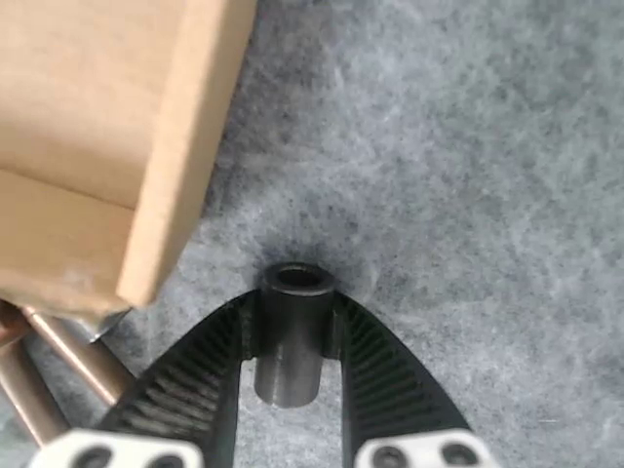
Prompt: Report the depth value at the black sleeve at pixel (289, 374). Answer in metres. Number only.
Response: 0.110

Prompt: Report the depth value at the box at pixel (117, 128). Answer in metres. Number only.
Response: 0.105

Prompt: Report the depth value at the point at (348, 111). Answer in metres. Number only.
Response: 0.106

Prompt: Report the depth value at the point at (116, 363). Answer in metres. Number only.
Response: 0.120

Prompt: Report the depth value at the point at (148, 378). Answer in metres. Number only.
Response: 0.086

